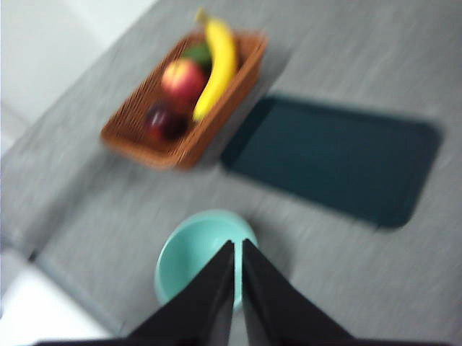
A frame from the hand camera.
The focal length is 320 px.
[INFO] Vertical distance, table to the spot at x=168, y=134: 40 mm.
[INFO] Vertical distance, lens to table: 369 mm.
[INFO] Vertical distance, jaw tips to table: 257 mm.
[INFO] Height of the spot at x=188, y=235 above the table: 41 mm.
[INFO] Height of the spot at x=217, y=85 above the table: 53 mm.
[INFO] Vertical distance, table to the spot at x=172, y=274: 42 mm.
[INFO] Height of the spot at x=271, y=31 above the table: 0 mm.
